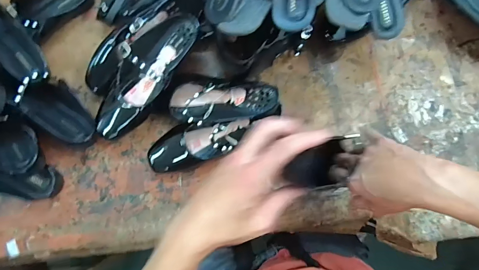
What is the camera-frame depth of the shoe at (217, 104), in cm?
49.0
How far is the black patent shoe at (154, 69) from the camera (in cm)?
48.9
